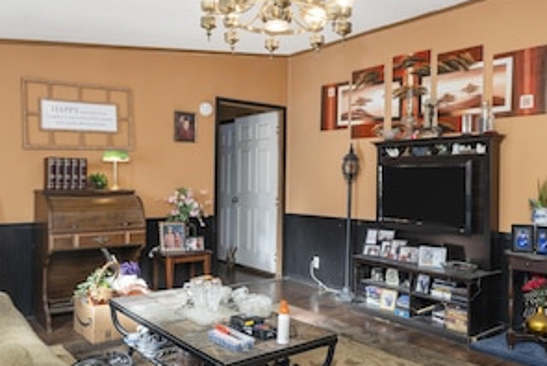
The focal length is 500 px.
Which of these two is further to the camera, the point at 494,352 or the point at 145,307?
the point at 494,352

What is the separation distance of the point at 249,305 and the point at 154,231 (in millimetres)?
2633

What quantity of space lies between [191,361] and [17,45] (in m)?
3.32

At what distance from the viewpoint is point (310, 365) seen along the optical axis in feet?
10.3

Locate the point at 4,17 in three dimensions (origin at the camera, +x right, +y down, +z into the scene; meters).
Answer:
(-2.06, -1.27, 3.83)

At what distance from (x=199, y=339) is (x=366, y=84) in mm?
3370

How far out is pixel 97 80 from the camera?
4.75 meters

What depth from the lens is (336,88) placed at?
5.25 meters

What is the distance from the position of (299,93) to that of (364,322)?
8.87 feet

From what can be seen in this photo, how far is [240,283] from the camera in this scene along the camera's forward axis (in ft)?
18.3

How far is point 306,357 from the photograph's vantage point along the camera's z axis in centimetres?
328

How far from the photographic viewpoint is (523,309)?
367cm

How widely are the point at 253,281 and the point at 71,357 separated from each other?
8.63ft

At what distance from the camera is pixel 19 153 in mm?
4430

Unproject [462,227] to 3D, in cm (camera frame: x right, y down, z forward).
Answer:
(147, 34, 386)

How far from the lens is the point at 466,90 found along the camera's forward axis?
409 centimetres

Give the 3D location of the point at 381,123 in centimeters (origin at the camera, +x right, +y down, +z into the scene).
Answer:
(103, -57, 478)

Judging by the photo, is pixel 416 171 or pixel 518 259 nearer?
pixel 518 259

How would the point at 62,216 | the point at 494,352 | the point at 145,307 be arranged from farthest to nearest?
the point at 62,216 > the point at 494,352 > the point at 145,307

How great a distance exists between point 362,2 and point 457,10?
2.75 ft

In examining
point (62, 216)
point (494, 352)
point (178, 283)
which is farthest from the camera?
point (178, 283)

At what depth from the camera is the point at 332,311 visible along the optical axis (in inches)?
177

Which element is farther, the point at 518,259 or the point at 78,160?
the point at 78,160
